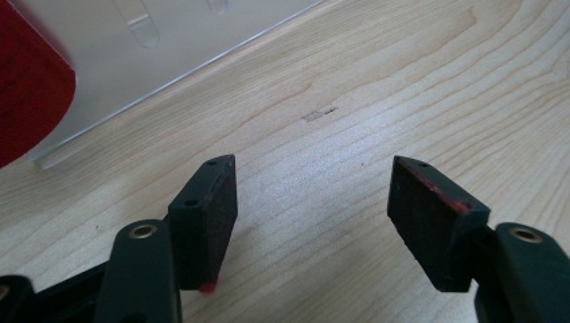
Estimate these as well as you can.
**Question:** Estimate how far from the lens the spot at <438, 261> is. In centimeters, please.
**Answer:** Approximately 7.7 cm

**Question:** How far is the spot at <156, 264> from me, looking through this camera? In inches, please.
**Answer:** Approximately 2.3 in

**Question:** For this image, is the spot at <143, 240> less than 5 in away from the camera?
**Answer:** Yes

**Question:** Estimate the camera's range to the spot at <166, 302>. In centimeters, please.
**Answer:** Approximately 5.0 cm

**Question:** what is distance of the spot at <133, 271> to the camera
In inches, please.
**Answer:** Approximately 2.2 in

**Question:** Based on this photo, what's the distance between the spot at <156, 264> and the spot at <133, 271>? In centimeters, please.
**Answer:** Approximately 0.4 cm

